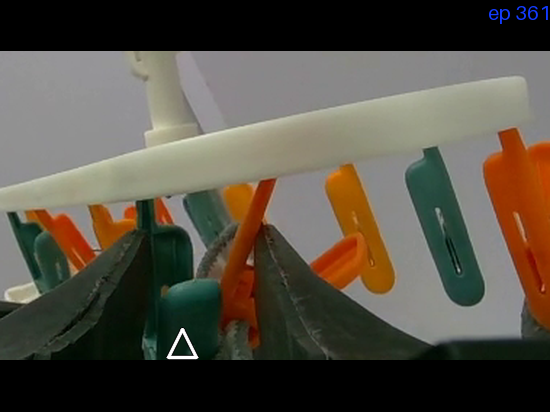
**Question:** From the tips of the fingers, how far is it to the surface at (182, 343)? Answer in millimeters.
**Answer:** roughly 26 millimeters

